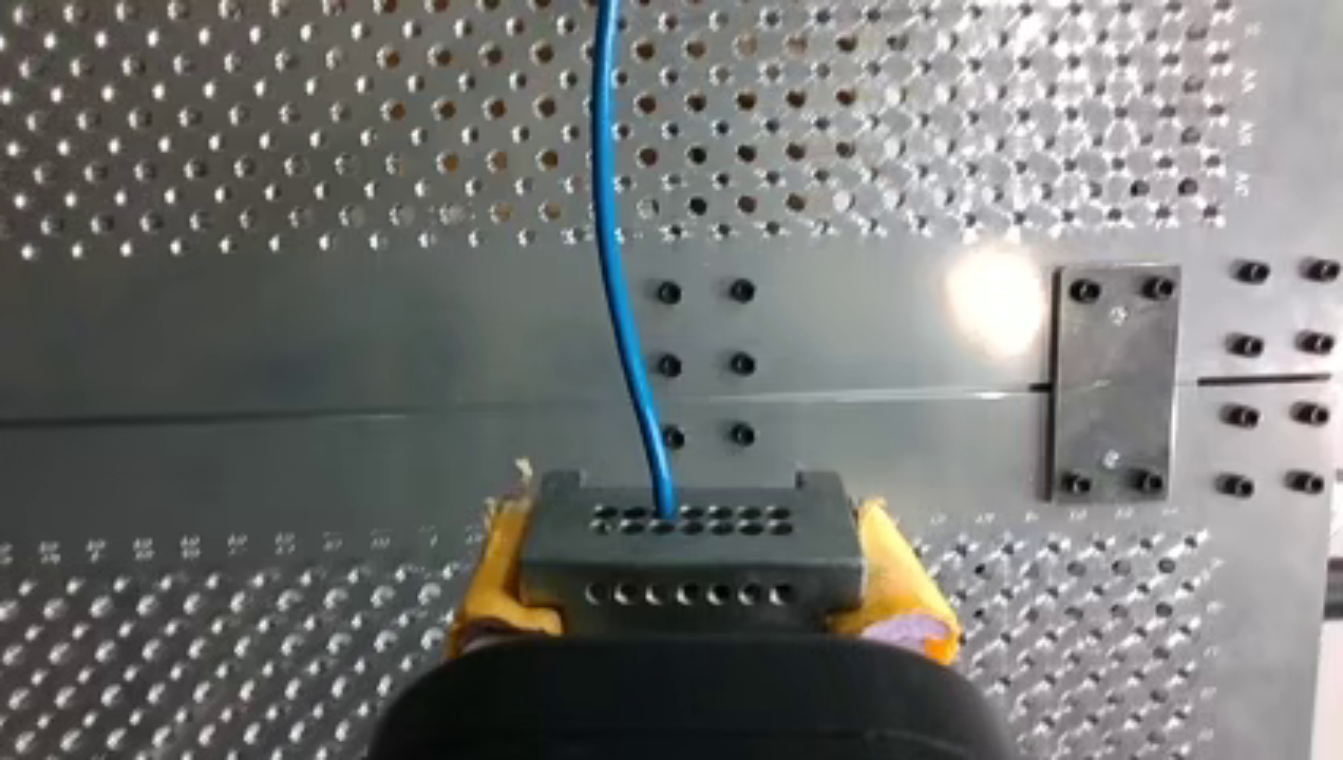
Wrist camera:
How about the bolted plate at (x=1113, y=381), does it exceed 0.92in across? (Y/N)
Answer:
Y
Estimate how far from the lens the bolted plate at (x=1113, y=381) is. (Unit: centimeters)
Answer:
39.9cm
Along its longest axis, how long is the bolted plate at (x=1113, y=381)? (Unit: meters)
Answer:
0.099m
